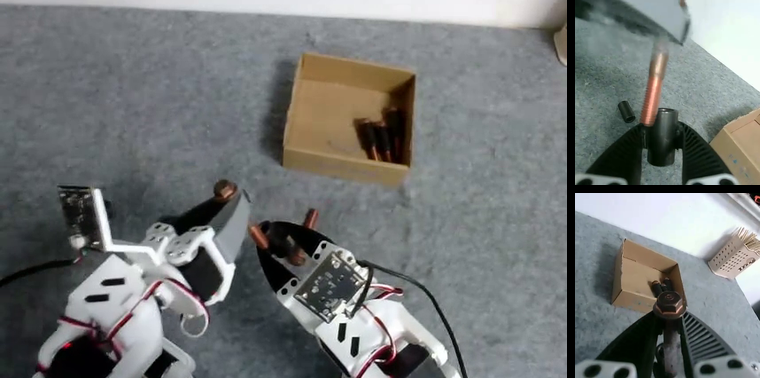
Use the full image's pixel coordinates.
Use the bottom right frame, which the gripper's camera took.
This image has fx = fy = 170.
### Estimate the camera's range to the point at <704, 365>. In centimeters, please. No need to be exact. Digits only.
8

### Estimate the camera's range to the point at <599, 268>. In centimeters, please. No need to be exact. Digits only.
37

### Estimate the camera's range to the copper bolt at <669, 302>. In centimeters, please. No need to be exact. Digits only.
11

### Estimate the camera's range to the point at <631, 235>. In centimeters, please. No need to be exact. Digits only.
52

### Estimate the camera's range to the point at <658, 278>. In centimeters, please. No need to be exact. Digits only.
46

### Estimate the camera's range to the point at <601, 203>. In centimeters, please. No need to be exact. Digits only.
45

